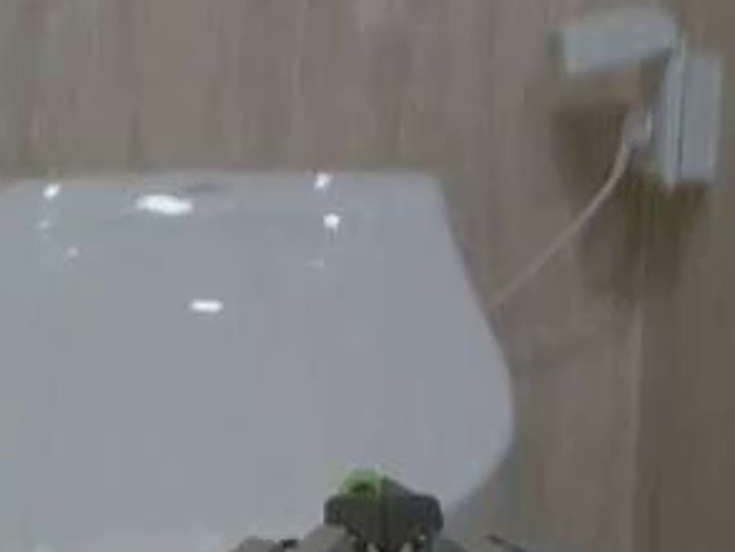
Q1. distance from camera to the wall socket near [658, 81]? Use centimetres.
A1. The depth of the wall socket near [658, 81] is 80.0 cm.

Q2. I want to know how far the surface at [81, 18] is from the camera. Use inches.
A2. The range from the camera to the surface at [81, 18] is 33.6 in.

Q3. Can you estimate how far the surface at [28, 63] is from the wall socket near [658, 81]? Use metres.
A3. The wall socket near [658, 81] and the surface at [28, 63] are 0.648 m apart.

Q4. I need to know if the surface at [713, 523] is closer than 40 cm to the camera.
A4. No

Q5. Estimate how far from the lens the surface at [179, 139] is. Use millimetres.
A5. Looking through the camera, the surface at [179, 139] is about 877 mm away.

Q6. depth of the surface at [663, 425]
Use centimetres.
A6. The surface at [663, 425] has a depth from the camera of 88.3 cm.

